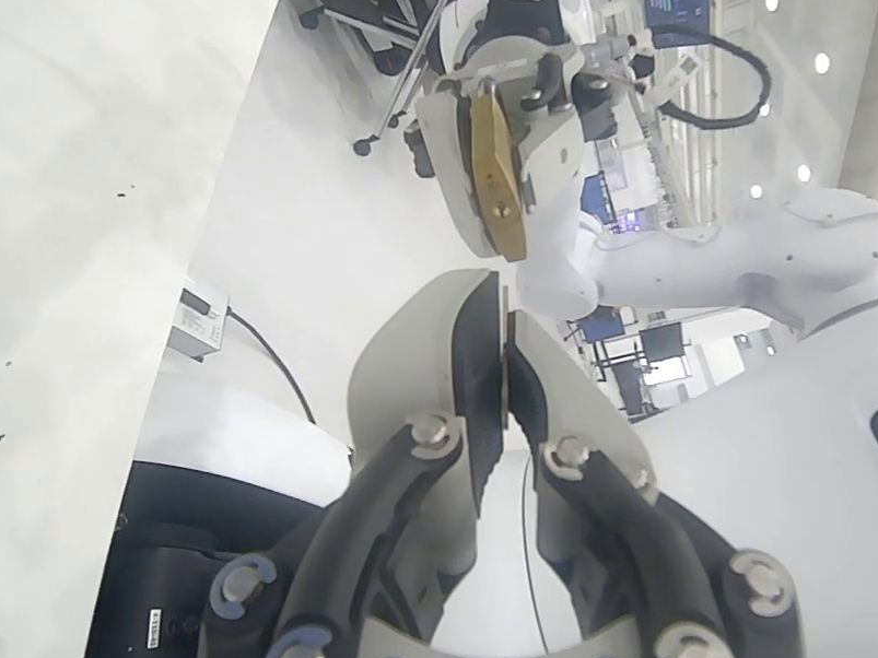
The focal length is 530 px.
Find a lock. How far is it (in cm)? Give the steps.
Location: (495, 171)
Edge pixels: (480, 94), (509, 261)
Size in the image = √((509 - 480)² + (261 - 94)²) = 169 px
Real size ≈ 5.3 cm
Distance from the camera = focal length · real size / size in the image = 530 · 5.3 / 169 = 16.6 cm
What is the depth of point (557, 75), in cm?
20.5
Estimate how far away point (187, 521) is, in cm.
65.7
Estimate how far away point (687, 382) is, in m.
5.503
